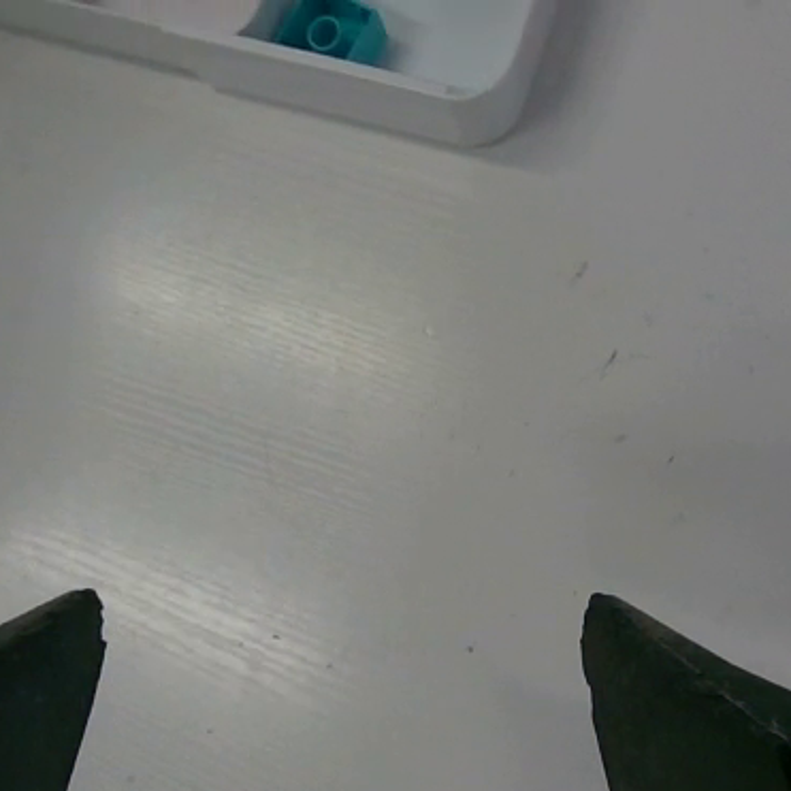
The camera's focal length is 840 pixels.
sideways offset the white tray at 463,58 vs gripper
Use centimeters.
right 4.0

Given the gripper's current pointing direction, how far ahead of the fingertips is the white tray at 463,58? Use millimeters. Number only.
265

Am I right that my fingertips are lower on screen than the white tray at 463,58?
yes

